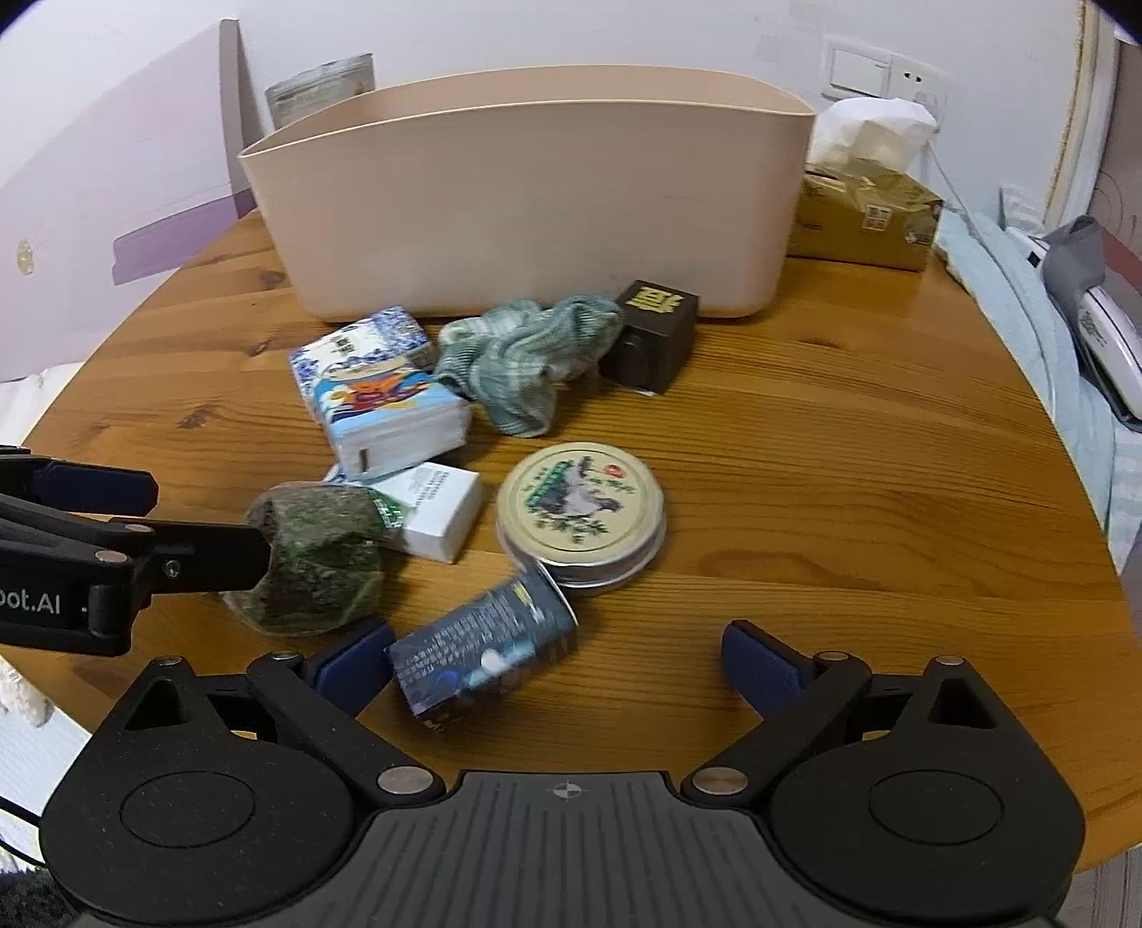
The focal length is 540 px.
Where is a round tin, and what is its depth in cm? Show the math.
Location: (580, 507)
Endpoints: (508, 474), (656, 553)
Apparent size = √((656 - 508)² + (553 - 474)²) = 168 px
Actual size ≈ 5.4 cm
Depth = focal length · actual size / apparent size = 540 · 5.4 / 168 = 17.4 cm
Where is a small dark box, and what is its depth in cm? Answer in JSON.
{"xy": [656, 343], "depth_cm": 20.9}
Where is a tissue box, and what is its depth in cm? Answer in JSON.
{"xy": [862, 214], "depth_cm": 27.8}
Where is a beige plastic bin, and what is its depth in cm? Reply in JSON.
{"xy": [465, 191], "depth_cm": 20.2}
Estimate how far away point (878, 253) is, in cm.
30.2
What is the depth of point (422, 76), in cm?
51.3
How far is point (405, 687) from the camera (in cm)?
11.8
